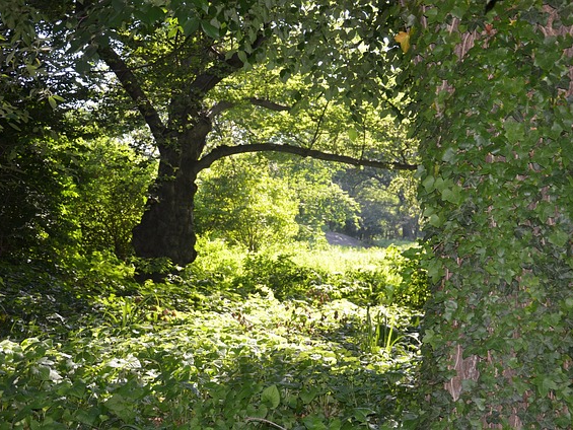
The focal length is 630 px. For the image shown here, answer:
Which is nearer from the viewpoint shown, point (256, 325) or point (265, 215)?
point (256, 325)

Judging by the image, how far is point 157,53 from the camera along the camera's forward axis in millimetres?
8840

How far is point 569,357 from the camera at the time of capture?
277cm

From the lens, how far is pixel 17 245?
9.24 meters

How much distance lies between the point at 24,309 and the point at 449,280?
5527 millimetres

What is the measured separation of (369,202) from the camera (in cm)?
4934

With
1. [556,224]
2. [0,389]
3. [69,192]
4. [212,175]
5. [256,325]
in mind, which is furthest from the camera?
[212,175]

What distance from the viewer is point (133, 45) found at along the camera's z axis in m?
8.58

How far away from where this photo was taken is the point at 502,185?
9.12 feet

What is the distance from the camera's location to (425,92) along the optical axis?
10.3 feet

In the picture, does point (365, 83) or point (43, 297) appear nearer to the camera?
point (365, 83)

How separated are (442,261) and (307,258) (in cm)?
1685

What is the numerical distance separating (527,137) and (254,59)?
272 cm

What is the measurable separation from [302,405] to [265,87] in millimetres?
8093

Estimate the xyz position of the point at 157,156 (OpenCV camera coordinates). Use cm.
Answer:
(-203, -92, 997)

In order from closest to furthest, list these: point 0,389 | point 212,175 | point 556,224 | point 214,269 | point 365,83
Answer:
point 556,224 → point 0,389 → point 365,83 → point 214,269 → point 212,175

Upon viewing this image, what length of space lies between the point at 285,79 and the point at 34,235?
5.77m

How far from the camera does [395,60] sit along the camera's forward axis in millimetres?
4921

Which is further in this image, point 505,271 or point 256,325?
point 256,325

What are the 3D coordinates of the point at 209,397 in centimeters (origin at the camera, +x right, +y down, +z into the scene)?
(-52, 122, 423)

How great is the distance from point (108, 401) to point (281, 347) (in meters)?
2.22

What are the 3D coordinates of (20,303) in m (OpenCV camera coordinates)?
(-2.97, 0.99, 7.07)

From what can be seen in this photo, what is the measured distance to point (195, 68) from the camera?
27.5ft
